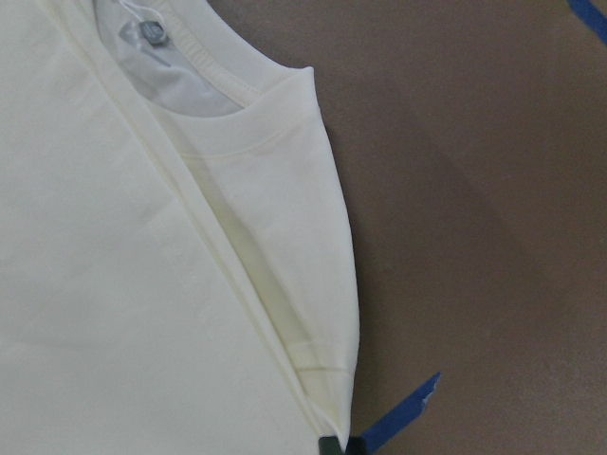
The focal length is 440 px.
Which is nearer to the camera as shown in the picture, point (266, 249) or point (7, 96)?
point (266, 249)

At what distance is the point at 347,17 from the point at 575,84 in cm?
12.3

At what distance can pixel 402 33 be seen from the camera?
0.233 metres

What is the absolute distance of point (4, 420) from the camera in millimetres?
227

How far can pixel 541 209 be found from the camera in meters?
0.218

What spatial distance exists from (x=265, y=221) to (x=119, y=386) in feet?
0.369

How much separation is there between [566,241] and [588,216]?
1.6 cm

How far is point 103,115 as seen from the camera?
24.0 centimetres

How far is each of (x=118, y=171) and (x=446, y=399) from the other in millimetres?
205

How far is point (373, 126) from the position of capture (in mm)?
229

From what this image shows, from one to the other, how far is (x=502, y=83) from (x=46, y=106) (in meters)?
0.246

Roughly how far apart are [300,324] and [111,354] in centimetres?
10.1

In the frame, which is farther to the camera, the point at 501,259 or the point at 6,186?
the point at 6,186

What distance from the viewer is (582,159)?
0.719 feet

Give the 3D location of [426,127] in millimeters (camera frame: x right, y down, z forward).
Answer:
(63, -51, 227)

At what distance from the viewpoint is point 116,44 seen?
0.799ft

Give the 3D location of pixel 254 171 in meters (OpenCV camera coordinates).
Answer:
(-0.026, -0.029, 0.228)

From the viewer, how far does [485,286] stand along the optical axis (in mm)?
216

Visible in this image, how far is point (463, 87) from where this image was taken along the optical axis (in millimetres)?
228

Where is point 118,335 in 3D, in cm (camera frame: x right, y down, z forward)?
(-9.6, 5.6, 22.6)

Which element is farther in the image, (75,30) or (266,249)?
(75,30)
